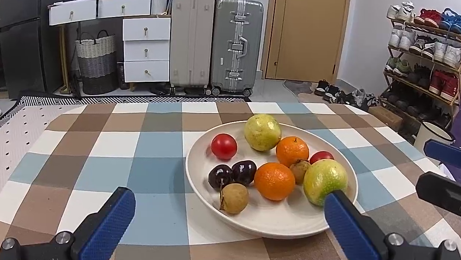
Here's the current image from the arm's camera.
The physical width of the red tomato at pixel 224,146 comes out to 0.040 m.
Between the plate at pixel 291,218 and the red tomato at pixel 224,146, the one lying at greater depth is the red tomato.
